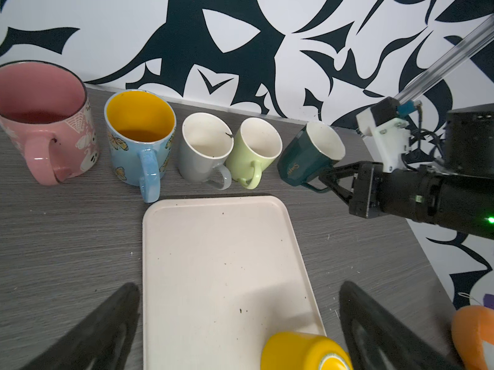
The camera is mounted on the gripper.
Operator: If this photo were flipped upside down, would the yellow mug at (x=305, y=352) appear below the dark green mug at (x=308, y=156)?
Robot: No
Operator: Which statement about distance from the camera is false: the dark green mug at (x=308, y=156) is nearer or the yellow mug at (x=305, y=352) is nearer?
Robot: The dark green mug is nearer
